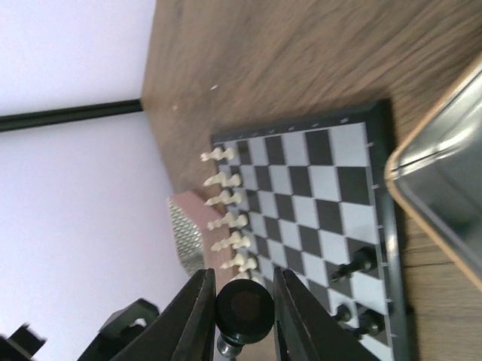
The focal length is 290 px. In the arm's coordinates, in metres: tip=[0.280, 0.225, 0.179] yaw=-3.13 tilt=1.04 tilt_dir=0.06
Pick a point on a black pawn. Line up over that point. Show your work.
Black pawn: pixel (364, 261)
Spot straight below the gripper: (244, 286)
Error right in the picture ≈ -0.047 m, ignoring height (the point only appears right of the landing spot because of the viewpoint)
Error up in the picture ≈ -0.094 m, ignoring height (the point only appears above the landing spot because of the viewpoint)
Picture right, in the arm's axes = (cos(yaw), sin(yaw)) = (cos(-3.13), sin(-3.13)) = (-1.000, -0.012)
Picture up, in the arm's axes = (-sin(yaw), cos(yaw)) = (0.012, -1.000)
Move = error right × picture right + error up × picture up = -0.047 × (-1.000, -0.012) + (-0.094) × (0.012, -1.000) = (0.046, 0.095) m
Goal = tip + move = (0.280, 0.225) + (0.046, 0.095) = (0.326, 0.320) m
Distance to move = √(0.046² + 0.095²) = 0.106 m
Already lined up (within 0.02 m)? 0.106 ≥ 0.02, so no
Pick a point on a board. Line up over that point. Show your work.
Board: pixel (317, 203)
Spot straight below the gripper: (244, 286)
Error right in the picture ≈ -0.109 m, ignoring height (the point only appears right of the landing spot because of the viewpoint)
Error up in the picture ≈ -0.073 m, ignoring height (the point only appears above the landing spot because of the viewpoint)
Picture right, in the arm's axes = (cos(yaw), sin(yaw)) = (cos(-3.13), sin(-3.13)) = (-1.000, -0.012)
Picture up, in the arm's axes = (-sin(yaw), cos(yaw)) = (0.012, -1.000)
Move = error right × picture right + error up × picture up = -0.109 × (-1.000, -0.012) + (-0.073) × (0.012, -1.000) = (0.108, 0.074) m
Goal = tip + move = (0.280, 0.225) + (0.108, 0.074) = (0.388, 0.299) m
Distance to move = √(0.108² + 0.074²) = 0.131 m
Already lined up (within 0.02 m)? 0.131 ≥ 0.02, so no
